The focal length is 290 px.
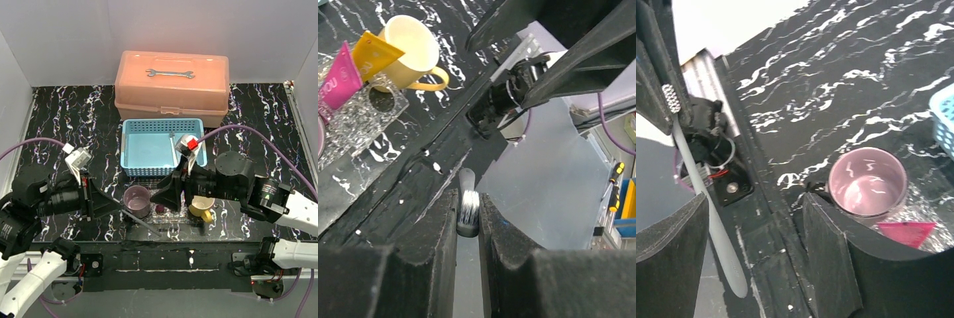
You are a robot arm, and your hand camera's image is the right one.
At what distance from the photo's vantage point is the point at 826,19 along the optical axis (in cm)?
61.1

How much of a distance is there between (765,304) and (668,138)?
11.20 inches

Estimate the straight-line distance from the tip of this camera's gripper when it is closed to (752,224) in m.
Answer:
0.336

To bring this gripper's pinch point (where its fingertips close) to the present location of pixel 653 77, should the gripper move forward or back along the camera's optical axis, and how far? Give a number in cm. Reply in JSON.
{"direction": "forward", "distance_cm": 2.7}

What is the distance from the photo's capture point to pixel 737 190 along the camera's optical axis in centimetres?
49.7

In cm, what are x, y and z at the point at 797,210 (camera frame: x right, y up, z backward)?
(0.2, -8.0, -45.2)

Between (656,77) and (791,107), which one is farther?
(791,107)

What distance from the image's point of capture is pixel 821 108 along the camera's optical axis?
52.0 centimetres

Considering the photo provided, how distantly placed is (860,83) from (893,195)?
0.695 feet

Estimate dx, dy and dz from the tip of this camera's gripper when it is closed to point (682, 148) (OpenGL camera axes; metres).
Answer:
(-0.055, 0.027, -0.052)

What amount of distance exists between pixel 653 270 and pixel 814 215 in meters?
0.068

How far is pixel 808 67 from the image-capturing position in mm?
570

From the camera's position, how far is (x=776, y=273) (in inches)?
16.63

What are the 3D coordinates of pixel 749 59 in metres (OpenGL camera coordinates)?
(-0.102, 0.221, -0.636)

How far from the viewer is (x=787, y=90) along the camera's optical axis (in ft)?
1.847

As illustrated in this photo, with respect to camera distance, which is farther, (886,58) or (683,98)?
(886,58)

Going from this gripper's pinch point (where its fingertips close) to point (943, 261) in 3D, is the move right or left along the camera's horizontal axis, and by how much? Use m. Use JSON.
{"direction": "right", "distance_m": 0.048}

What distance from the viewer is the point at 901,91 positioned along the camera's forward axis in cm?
48.6

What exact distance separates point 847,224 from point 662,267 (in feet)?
0.195

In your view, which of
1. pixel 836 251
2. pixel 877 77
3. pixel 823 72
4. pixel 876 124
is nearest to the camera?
pixel 836 251

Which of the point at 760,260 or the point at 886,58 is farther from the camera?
the point at 886,58

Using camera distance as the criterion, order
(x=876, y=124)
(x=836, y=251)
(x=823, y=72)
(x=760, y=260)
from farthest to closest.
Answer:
(x=823, y=72)
(x=876, y=124)
(x=760, y=260)
(x=836, y=251)

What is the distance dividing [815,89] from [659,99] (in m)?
0.396

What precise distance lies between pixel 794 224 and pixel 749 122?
227 mm

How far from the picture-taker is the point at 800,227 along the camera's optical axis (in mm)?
439

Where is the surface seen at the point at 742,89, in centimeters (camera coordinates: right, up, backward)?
(-11.3, 14.7, -60.4)

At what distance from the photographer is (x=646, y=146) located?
24.78 inches
